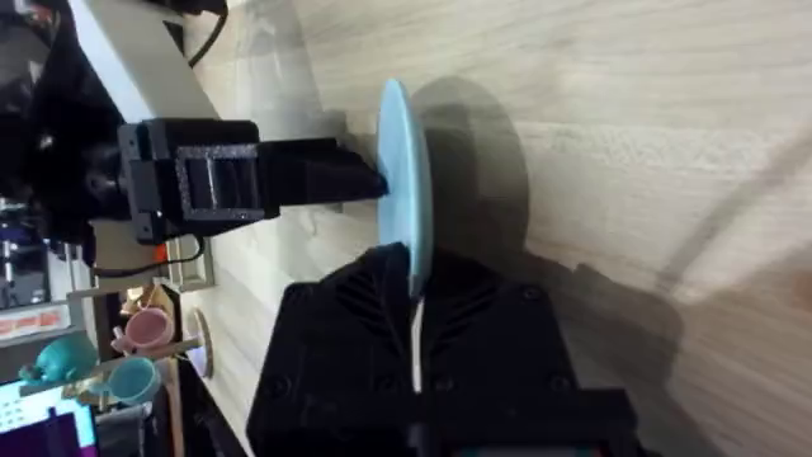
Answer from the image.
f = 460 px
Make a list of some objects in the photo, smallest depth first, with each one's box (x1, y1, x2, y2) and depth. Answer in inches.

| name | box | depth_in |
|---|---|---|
| teal teapot | [19, 333, 98, 385] | 22.1 |
| pink mug | [112, 308, 175, 354] | 26.1 |

